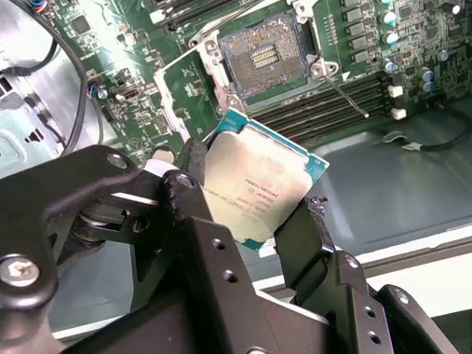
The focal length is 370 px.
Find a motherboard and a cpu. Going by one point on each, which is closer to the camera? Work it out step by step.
Motherboard: at (397, 42), depth ≈ 27.7 cm
Cpu: at (261, 183), depth ≈ 14.7 cm
Compare the depths: 14.7 < 27.7
Closer to the camera: cpu
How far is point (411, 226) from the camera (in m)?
0.22
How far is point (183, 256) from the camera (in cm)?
8.5
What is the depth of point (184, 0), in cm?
26.1
